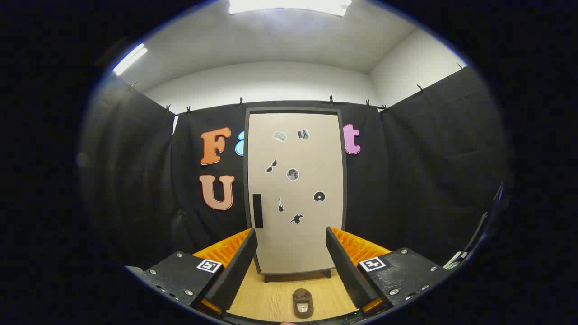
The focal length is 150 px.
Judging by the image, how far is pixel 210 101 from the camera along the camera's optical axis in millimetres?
1138

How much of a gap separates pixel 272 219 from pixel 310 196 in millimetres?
126

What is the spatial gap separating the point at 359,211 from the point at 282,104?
1.05m

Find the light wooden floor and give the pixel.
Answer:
[271, 298]

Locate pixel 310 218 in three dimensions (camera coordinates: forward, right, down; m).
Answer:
(0.378, 0.048, 0.156)

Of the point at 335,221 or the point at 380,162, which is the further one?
the point at 380,162

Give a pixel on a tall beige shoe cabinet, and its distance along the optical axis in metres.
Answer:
(295,190), 0.382 metres

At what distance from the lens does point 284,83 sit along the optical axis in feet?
4.08

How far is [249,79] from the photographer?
1212 millimetres

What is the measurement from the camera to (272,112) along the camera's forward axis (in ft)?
1.30

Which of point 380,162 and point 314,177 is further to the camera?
point 380,162

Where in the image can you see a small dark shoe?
[302, 303]

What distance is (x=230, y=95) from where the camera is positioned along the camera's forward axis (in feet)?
3.83

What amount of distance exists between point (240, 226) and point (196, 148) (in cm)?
67.2

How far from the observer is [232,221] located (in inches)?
32.90

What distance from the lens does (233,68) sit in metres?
1.21

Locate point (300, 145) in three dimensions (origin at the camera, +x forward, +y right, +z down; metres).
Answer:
(0.394, 0.022, -0.071)

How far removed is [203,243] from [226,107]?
1131mm

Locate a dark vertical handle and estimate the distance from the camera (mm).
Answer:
(257,210), 365 mm

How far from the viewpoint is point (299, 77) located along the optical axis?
1269mm
